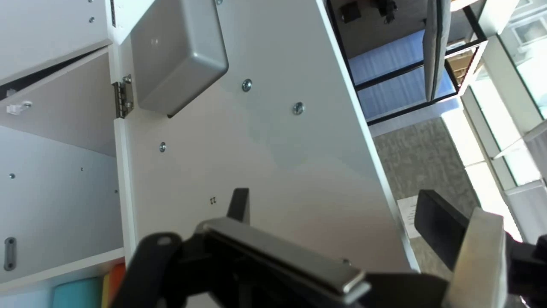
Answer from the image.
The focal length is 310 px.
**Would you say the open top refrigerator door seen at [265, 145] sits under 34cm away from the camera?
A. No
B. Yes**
B. Yes

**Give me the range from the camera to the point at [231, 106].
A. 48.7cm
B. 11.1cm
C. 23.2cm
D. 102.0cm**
C. 23.2cm

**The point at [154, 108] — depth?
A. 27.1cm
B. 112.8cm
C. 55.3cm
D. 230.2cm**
A. 27.1cm

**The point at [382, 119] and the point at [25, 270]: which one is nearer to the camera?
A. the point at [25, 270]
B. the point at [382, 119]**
A. the point at [25, 270]

